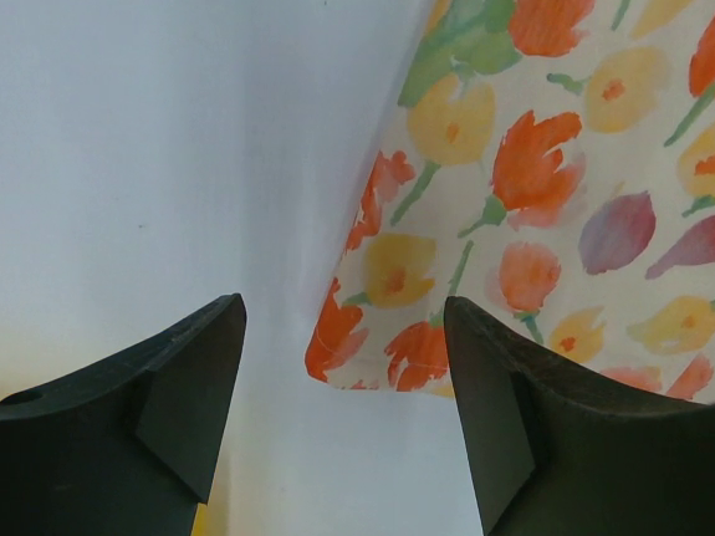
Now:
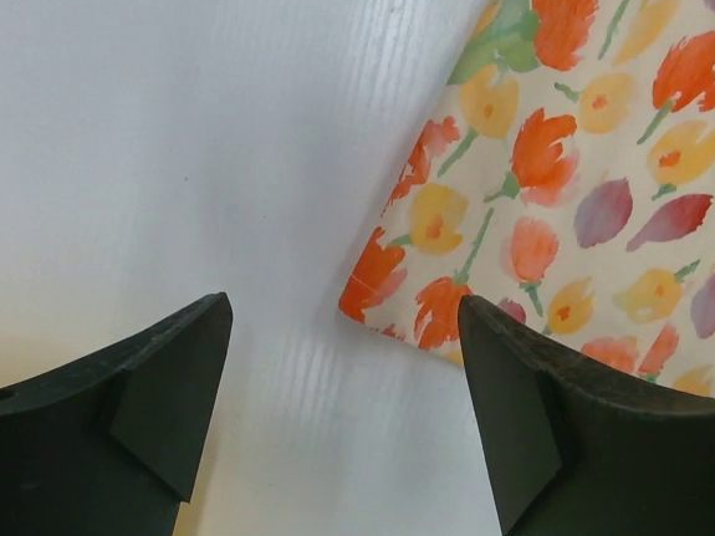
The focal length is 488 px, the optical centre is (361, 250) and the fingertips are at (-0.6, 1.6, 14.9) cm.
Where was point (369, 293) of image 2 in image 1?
[329, 355]
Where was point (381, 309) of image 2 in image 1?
[343, 369]
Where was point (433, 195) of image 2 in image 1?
[388, 247]
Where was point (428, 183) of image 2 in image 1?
[380, 234]
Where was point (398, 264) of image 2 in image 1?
[356, 325]
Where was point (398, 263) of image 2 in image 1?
[356, 323]
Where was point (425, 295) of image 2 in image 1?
[396, 344]
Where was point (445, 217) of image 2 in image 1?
[408, 266]
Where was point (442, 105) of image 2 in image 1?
[390, 134]
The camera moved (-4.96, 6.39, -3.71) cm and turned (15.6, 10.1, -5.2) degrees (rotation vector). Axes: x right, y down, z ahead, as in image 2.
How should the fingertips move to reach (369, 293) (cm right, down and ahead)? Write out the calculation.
Match in image 1: (329, 355)
Lens distortion: small
With the camera's turn undone = (329, 355) rotated by (-15.6, -10.1, 5.2) degrees = (215, 505)
Shift in y = 505 - 293 = 212 px
Pixels from centre = 505 - 250 = 255 px
Depth = (focal length * move down - pixels from centre * move ahead) / shift = (488 * 6.39 - 255 * (-3.71)) / 212 = (3118.32 - (-946.05)) / 212 = 4064.37 / 212 = 19.2 cm
Right of the camera = (x - centre x) * depth / focal length = (369 - 361) * 19.2 / 488 = 0.3 cm
Down from the camera = (y - centre y) * depth / focal length = (293 - 250) * 19.2 / 488 = 1.7 cm
From the fingertips = (right, down, depth) - fingertips = (0.3, 1.7, 19.2) - (-0.6, 1.6, 14.9) = (0.9, 0.1, 4.3) cm
Between the fingers? no
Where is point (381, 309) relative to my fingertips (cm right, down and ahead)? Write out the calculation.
Match in image 1: (343, 369)
Lens distortion: small
With the camera's turn undone = (343, 369) rotated by (-15.6, -10.1, 5.2) degrees = (229, 523)
Shift in y = 523 - 309 = 214 px
Pixels from centre = 523 - 250 = 273 px
Depth = (focal length * move down - pixels from centre * move ahead) / shift = (488 * 6.39 - 273 * (-3.71)) / 214 = (3118.32 - (-1012.83)) / 214 = 4131.15 / 214 = 19.3 cm
Right of the camera = (x - centre x) * depth / focal length = (381 - 361) * 19.3 / 488 = 0.8 cm
Down from the camera = (y - centre y) * depth / focal length = (309 - 250) * 19.3 / 488 = 2.3 cm
From the fingertips = (right, down, depth) - fingertips = (0.8, 2.3, 19.3) - (-0.6, 1.6, 14.9) = (1.4, 0.7, 4.4) cm
Between the fingers? no
